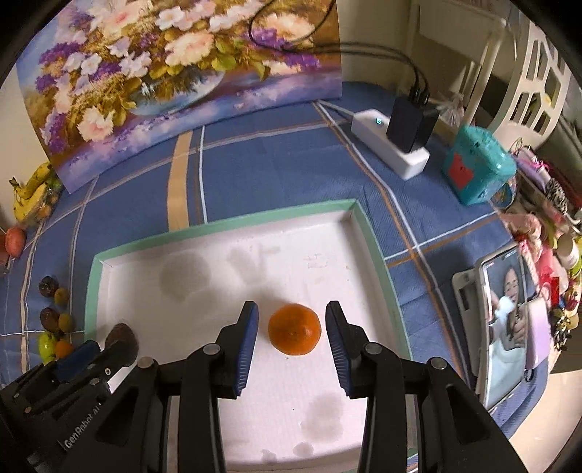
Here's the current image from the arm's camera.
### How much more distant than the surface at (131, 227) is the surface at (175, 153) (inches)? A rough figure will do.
2 inches

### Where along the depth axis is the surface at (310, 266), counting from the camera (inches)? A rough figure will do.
8 inches

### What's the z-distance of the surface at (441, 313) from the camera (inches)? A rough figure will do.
7 inches

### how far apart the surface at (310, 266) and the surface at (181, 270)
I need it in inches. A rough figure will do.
5 inches

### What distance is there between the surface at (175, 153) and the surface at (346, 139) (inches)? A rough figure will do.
10 inches

